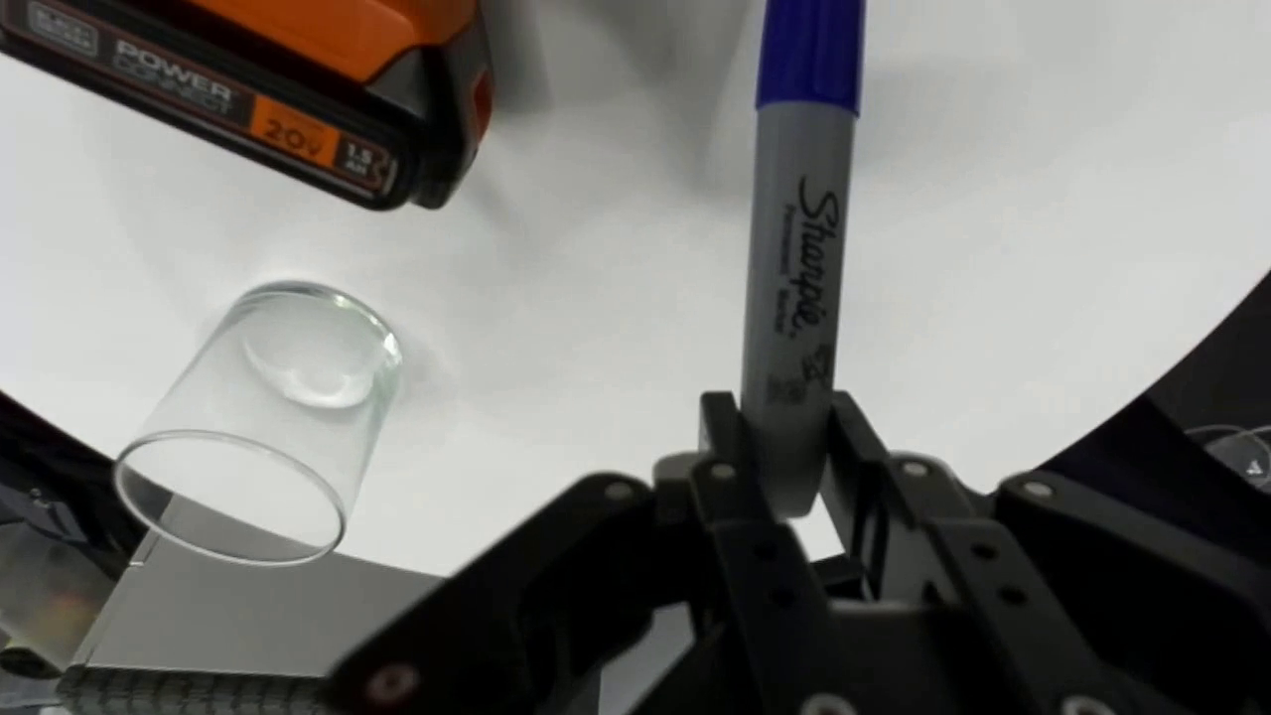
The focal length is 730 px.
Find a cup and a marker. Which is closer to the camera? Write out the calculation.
Cup: at (240, 468), depth: about 27.4 cm
Marker: at (814, 28), depth: about 13.4 cm
Comparison: 13.4 < 27.4
Closer to the camera: marker
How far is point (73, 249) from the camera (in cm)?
30.0
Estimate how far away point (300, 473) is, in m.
0.270
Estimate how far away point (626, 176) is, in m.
0.274
